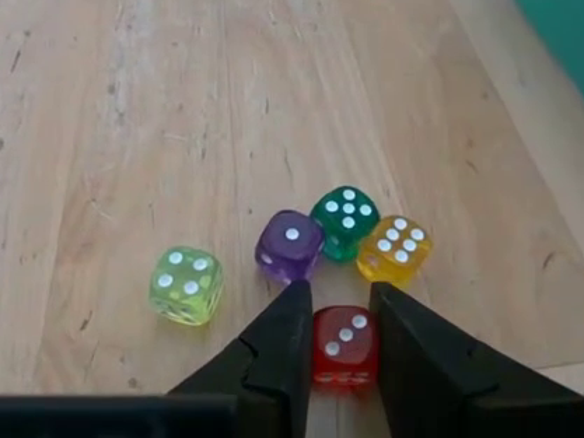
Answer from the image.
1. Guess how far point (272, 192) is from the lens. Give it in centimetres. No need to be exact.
Its depth is about 12 centimetres.
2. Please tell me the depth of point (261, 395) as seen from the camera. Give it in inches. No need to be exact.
Somewhere near 2 inches.
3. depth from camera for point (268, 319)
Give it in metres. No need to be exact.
About 0.08 metres.
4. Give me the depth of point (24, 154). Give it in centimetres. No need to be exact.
Its depth is about 12 centimetres.
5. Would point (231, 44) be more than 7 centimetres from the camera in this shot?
yes
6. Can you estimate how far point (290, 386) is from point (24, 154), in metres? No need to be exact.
I'd say 0.10 metres.
